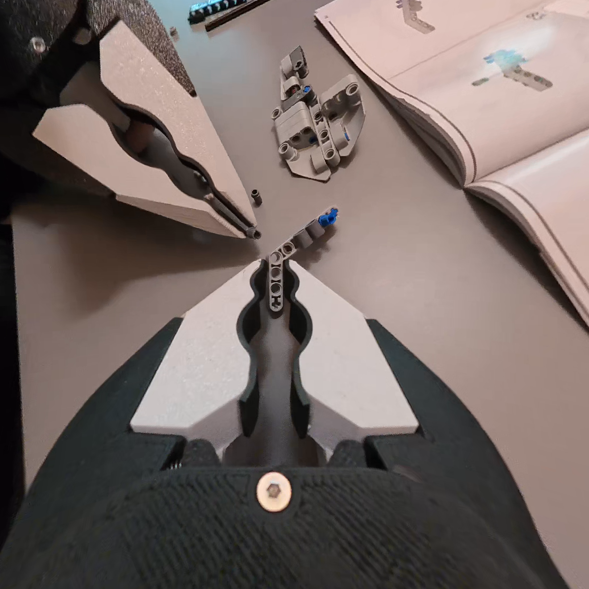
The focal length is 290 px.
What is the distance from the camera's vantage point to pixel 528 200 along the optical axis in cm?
13.7

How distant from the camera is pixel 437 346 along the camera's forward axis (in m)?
0.141

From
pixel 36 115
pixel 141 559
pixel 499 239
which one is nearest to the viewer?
pixel 141 559

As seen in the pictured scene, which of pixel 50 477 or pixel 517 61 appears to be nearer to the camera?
pixel 50 477

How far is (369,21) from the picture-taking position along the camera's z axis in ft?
0.697

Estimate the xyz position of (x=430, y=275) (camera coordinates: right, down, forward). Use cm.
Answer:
(6.7, -1.0, 15.2)

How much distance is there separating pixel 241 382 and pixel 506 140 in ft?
0.572

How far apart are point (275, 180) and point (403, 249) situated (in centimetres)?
9.1

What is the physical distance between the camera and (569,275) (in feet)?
0.433

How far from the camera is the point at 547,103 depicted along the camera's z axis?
0.152 metres

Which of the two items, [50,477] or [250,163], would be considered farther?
[250,163]

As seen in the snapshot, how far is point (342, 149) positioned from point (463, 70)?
81 millimetres

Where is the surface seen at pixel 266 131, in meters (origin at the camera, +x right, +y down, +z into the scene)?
(-0.022, -0.115, 0.203)

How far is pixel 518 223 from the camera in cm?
14.0

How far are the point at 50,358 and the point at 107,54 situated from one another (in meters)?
0.173

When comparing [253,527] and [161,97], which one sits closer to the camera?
[253,527]

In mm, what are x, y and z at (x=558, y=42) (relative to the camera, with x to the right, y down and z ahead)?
(140, -136, 165)

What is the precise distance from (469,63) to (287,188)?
0.414 feet

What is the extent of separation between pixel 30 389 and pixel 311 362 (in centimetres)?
19.7

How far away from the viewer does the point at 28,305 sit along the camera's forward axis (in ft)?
0.631

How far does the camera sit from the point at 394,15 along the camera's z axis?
21.0 centimetres

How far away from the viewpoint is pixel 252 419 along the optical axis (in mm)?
78

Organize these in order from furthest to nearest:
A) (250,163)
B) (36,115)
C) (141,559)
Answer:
(250,163) > (36,115) > (141,559)
